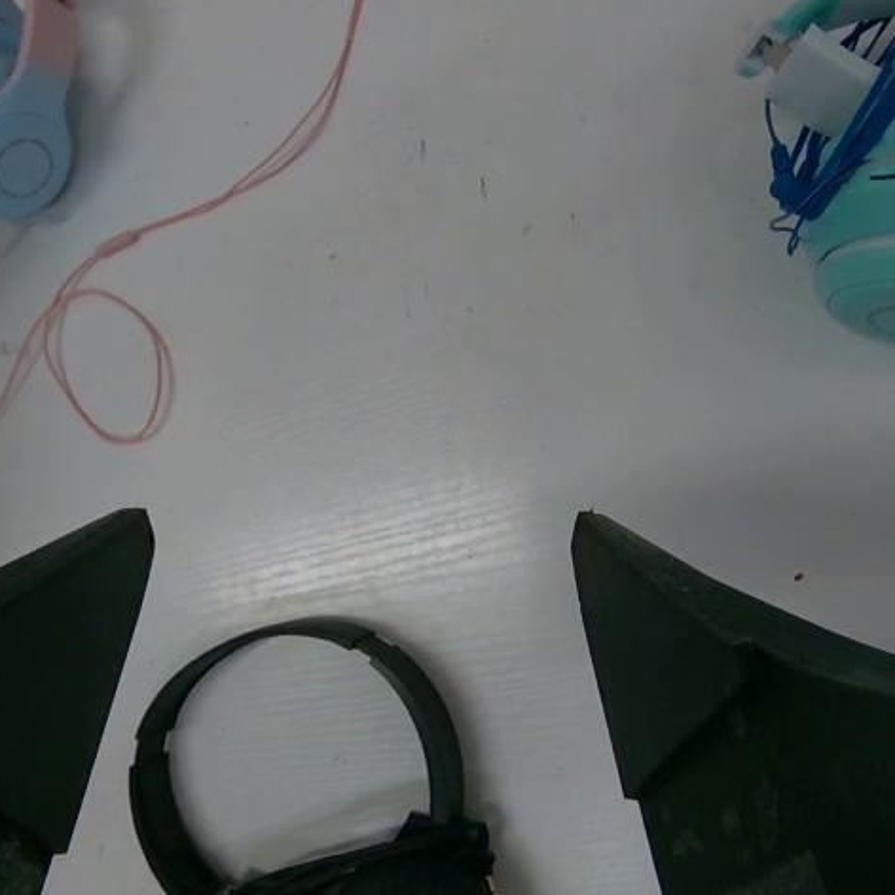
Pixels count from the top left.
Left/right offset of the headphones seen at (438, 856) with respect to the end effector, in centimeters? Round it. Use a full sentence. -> The lateral move that lines the hand up with the headphones seen at (438, 856) is 3 cm right.
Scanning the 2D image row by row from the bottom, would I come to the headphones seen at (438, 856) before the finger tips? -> Yes.
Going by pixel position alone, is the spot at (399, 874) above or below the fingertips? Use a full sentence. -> The spot at (399, 874) appears below the fingertips in the photo.
